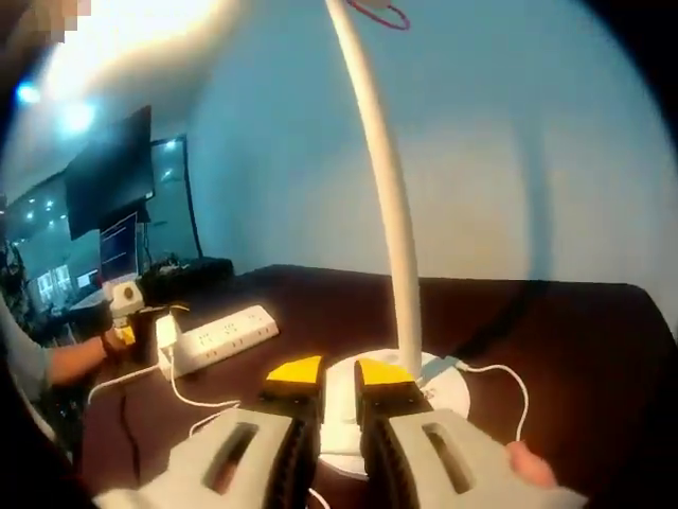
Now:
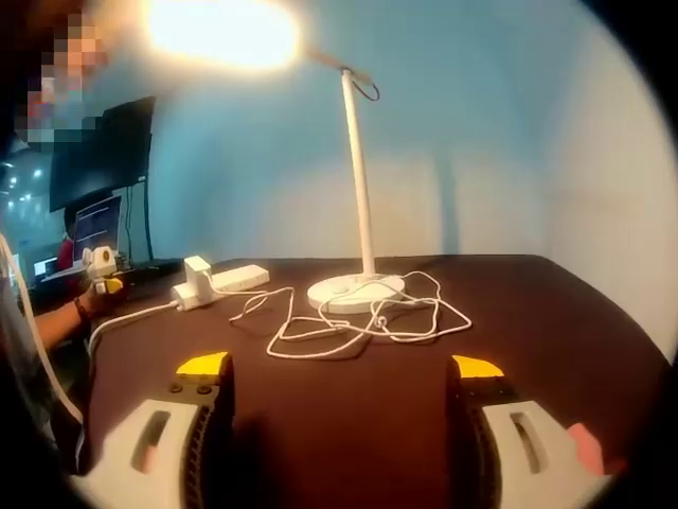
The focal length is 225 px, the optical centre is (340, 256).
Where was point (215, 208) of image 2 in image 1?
[250, 208]
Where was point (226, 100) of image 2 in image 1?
[245, 90]
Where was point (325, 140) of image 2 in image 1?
[358, 117]
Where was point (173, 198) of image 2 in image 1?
[213, 198]
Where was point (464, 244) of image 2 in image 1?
[559, 266]
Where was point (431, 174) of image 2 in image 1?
[512, 158]
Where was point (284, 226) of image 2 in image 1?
[321, 231]
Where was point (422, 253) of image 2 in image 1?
[501, 277]
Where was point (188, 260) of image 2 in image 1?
[158, 326]
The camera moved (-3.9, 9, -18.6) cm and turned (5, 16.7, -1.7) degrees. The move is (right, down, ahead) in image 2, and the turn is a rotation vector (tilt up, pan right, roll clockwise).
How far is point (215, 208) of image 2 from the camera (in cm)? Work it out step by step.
In image 1: (250, 208)
Lens distortion: too large to triangulate
Estimated depth ~ 104.5 cm
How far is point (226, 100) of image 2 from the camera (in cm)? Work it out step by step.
In image 1: (245, 90)
Lens distortion: too large to triangulate
Estimated depth ~ 90.3 cm
